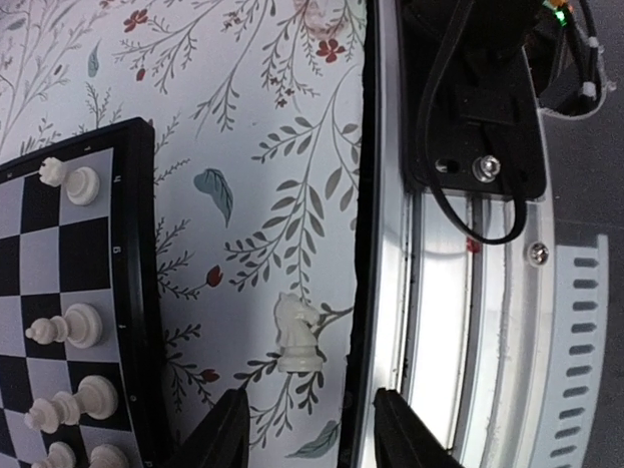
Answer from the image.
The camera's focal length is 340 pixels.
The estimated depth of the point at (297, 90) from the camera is 0.15 m.
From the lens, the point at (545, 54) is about 0.15 m away.
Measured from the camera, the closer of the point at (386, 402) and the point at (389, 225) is the point at (386, 402).
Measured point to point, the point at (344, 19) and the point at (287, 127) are 0.07 m apart.
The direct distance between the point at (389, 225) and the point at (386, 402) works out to 0.07 m.
